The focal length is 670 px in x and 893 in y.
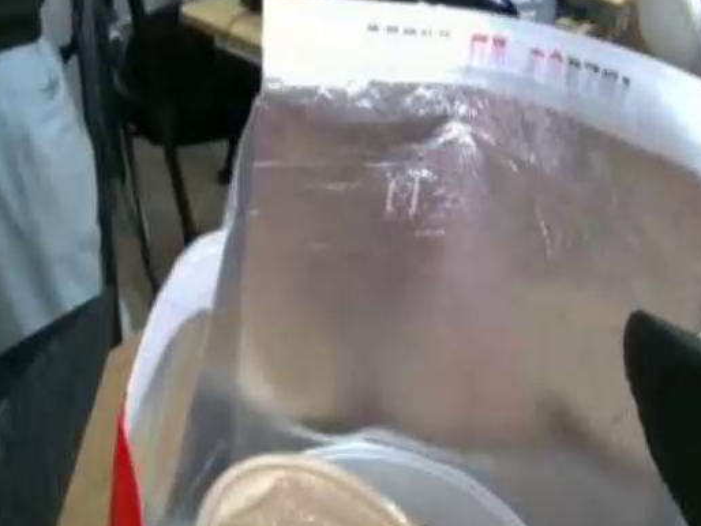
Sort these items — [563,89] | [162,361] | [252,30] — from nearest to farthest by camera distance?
1. [162,361]
2. [563,89]
3. [252,30]

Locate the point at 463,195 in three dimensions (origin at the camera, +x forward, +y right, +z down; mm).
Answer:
(425, 70, -31)

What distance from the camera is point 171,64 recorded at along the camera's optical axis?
1.633 m

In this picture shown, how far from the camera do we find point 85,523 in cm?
53.5

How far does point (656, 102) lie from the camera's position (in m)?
0.352

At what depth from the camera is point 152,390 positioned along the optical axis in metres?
0.257

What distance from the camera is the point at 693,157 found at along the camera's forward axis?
33.9 cm

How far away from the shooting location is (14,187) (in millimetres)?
919

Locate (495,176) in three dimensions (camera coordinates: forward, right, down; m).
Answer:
(0.416, 0.088, -0.039)

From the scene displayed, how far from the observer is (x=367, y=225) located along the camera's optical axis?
1.387ft

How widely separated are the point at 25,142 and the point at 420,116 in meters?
0.709

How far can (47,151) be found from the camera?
36.70 inches

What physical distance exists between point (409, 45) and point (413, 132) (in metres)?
0.039

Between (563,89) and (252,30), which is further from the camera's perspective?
(252,30)

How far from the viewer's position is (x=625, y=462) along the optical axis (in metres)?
0.386

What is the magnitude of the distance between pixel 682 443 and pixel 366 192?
31.5cm

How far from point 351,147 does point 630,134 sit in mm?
153

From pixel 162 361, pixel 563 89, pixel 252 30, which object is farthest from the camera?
pixel 252 30

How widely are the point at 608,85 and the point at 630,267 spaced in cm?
7.4

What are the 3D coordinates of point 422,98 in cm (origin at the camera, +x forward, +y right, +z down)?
(40.4, 4.2, -7.3)

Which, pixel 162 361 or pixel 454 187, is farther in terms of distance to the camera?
pixel 454 187

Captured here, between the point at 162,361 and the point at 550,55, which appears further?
the point at 550,55

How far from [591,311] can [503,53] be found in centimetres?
12.3
